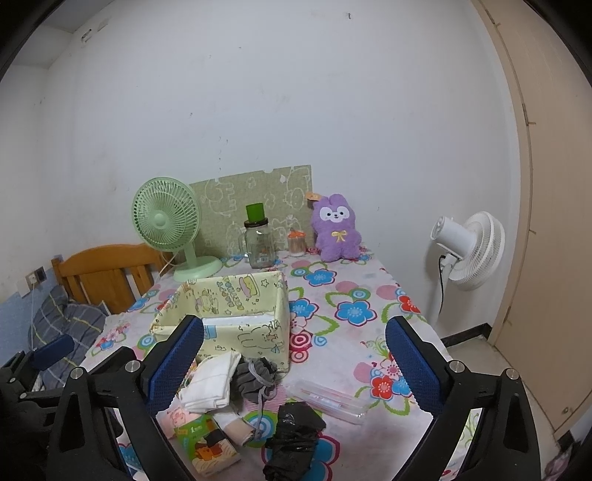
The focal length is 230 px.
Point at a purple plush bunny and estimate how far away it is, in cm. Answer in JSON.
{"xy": [333, 218], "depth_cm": 66.2}
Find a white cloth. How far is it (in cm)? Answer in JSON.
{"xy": [206, 393], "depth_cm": 20.7}
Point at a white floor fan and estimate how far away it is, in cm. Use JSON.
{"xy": [473, 244], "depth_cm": 58.2}
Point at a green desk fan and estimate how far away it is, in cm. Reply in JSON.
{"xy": [165, 207], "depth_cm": 51.8}
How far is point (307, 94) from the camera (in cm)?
61.6
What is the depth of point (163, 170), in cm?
68.8
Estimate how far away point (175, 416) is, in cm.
21.4
